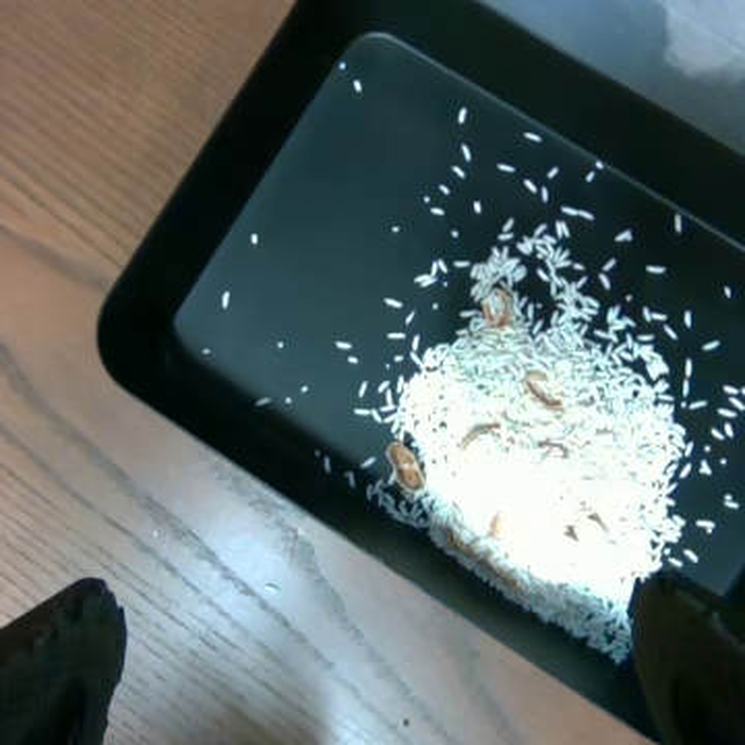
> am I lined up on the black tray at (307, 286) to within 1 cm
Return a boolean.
false
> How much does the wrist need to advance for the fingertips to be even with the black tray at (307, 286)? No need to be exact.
roughly 20 cm
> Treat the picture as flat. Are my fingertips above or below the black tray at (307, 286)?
below
